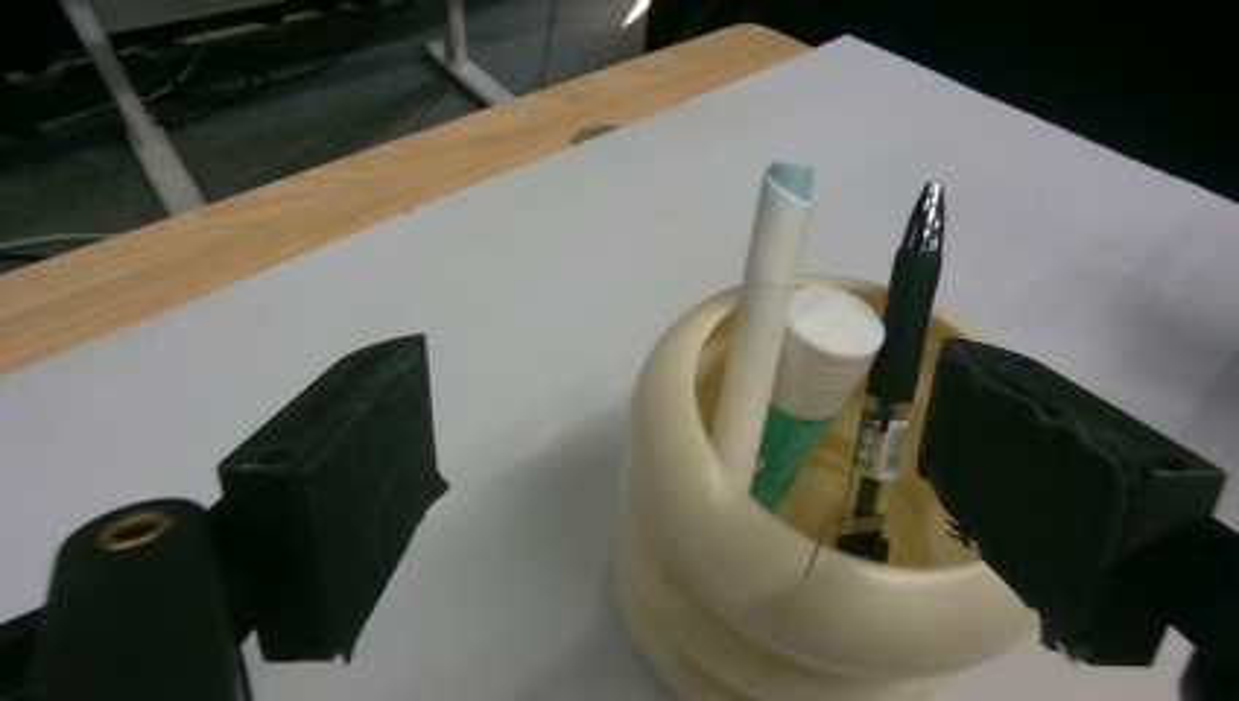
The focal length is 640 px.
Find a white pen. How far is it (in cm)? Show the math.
Location: (784, 208)
Edges: (739, 321), (784, 331)
Size in the image = sqrt((784 - 739)^2 + (331 - 321)^2) = 46 px
True size: about 1.1 cm
Distance = focal length * true size / size in the image = 640 * 1.1 / 46 = 15.3 cm
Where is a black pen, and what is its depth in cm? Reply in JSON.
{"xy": [919, 258], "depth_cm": 15.2}
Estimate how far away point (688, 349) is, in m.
0.15
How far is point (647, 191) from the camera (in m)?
0.36
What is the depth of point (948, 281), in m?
0.33
